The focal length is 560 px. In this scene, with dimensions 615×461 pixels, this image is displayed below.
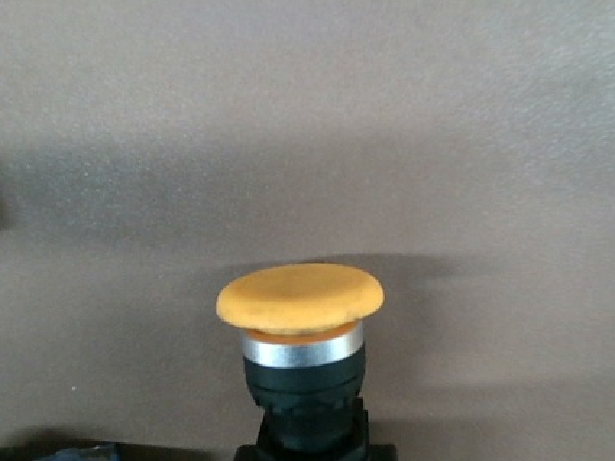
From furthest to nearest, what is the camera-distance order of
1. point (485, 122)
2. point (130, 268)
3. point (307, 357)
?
point (130, 268) > point (485, 122) > point (307, 357)

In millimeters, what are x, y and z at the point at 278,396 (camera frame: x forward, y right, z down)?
(128, -7, 39)

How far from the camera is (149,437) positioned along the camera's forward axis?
179mm

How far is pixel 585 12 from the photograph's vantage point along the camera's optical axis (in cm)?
13.7

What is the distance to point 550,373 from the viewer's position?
0.15 meters

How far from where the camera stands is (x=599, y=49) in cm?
13.8

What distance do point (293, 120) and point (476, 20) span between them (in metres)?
0.05

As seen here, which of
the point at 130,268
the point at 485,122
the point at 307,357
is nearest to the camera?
the point at 307,357

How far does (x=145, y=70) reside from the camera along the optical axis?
0.524ft

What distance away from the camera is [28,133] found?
0.17m

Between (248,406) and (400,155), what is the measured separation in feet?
0.29

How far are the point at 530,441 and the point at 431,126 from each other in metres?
0.10

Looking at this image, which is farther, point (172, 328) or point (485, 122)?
point (172, 328)

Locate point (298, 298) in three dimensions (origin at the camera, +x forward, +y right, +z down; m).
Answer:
(0.133, -0.002, 0.016)

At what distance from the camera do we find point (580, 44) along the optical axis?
13.9 centimetres

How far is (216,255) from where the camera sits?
165 mm

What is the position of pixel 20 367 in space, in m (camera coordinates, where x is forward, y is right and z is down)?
(0.182, -0.091, 0.044)

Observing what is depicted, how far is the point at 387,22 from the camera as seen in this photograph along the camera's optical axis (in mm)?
146

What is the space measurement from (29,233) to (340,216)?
94mm

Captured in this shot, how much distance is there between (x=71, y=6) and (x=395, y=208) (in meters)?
0.10

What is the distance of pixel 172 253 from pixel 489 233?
3.57 inches

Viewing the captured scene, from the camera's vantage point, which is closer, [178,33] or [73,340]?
[178,33]
